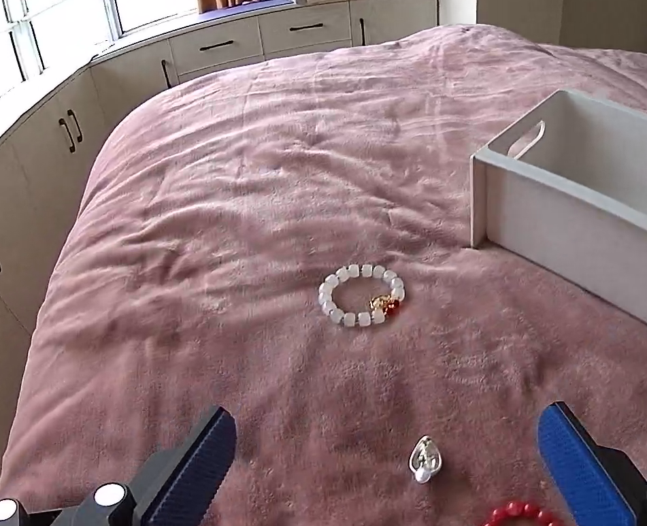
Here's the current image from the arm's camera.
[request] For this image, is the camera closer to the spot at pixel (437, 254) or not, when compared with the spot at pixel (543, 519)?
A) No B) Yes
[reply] A) No
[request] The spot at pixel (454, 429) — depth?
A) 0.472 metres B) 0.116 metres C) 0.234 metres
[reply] C) 0.234 metres
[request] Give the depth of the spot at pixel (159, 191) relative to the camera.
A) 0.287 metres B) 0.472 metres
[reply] B) 0.472 metres
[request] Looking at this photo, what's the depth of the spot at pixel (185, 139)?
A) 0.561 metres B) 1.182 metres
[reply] A) 0.561 metres
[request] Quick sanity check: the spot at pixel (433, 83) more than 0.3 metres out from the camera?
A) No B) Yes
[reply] B) Yes
